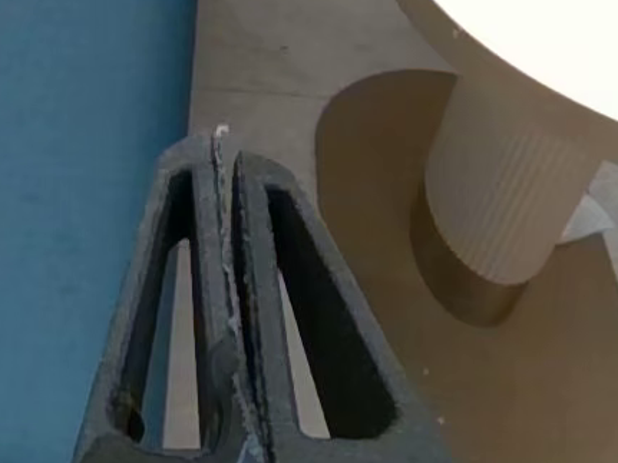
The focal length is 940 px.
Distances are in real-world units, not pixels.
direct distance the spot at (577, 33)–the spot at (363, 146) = 94.6 cm
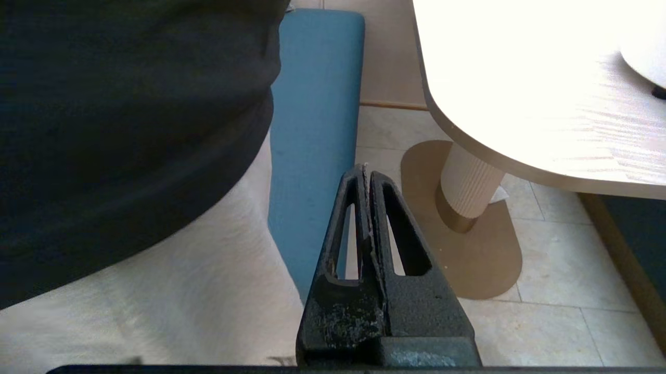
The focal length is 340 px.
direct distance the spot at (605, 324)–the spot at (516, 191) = 51.7 cm
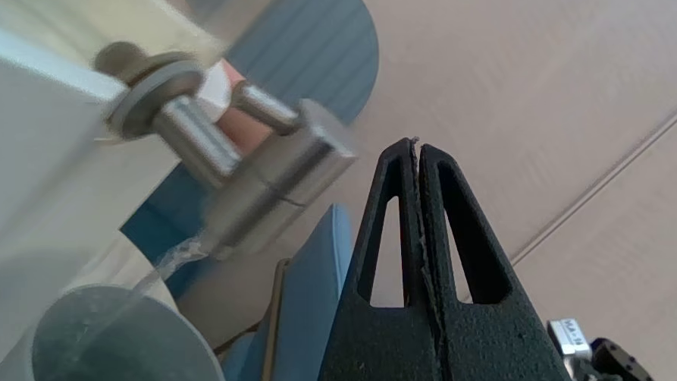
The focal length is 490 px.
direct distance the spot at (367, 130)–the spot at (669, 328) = 75.7 cm
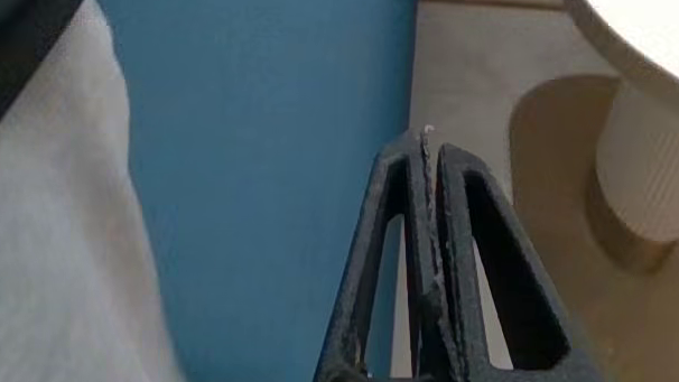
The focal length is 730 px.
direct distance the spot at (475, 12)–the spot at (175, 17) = 86.4 cm
